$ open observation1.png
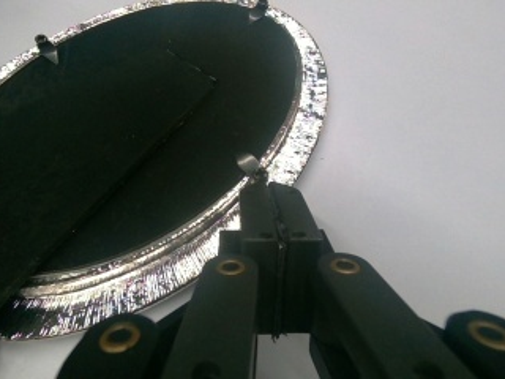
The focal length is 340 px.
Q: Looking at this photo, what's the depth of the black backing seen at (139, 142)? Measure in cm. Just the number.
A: 12.5
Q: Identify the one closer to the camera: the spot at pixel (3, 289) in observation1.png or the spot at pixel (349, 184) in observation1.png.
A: spot at pixel (3, 289) in observation1.png
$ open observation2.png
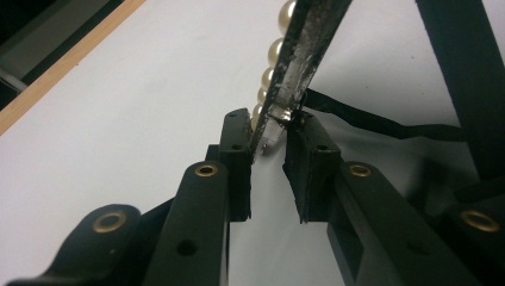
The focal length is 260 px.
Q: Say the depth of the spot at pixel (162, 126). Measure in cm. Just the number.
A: 20.2
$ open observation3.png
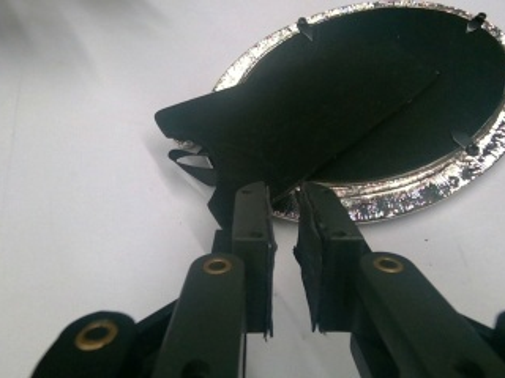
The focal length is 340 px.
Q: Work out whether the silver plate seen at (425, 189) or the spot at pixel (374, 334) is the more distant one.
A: silver plate seen at (425, 189)
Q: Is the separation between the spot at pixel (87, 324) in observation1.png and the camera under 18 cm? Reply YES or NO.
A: YES
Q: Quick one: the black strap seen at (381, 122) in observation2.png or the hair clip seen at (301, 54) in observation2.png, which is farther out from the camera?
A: black strap
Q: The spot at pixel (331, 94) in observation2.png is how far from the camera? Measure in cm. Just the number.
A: 17.3
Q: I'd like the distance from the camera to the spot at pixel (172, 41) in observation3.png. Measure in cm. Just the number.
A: 20.6
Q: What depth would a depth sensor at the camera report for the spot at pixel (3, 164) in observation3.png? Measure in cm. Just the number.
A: 16.5
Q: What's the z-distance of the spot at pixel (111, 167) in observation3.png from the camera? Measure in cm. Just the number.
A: 16.1
